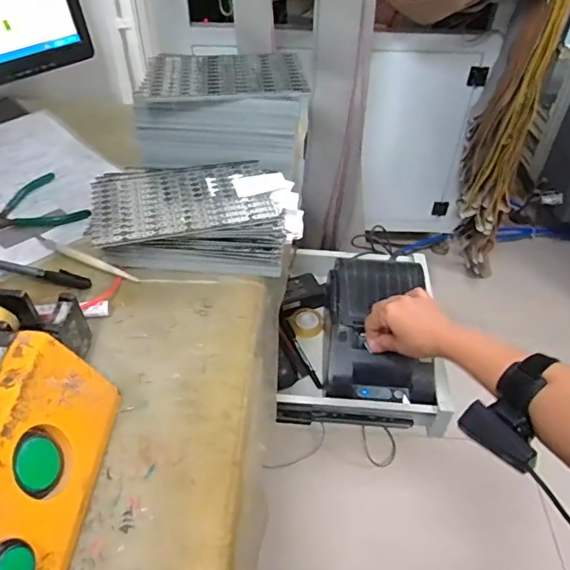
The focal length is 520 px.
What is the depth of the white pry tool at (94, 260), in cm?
56.9
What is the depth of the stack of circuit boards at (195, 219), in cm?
58.8
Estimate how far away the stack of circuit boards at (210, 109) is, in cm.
66.3
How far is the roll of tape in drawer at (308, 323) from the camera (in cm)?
79.4
